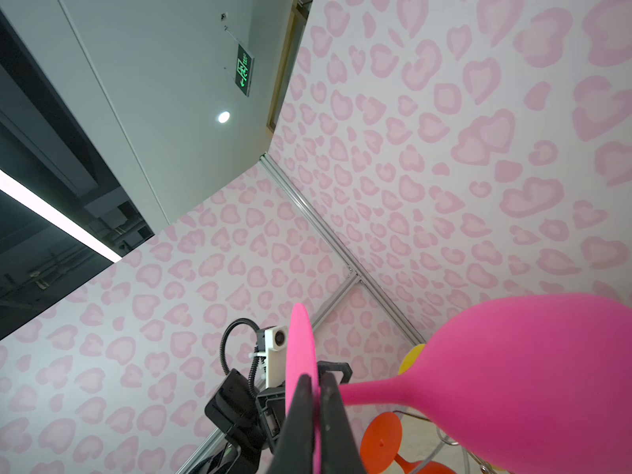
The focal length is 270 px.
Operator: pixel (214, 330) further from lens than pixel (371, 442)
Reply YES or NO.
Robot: YES
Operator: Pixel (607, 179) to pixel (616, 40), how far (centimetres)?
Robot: approximately 17.6 centimeters
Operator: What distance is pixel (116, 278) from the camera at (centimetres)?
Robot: approximately 77.2 centimeters
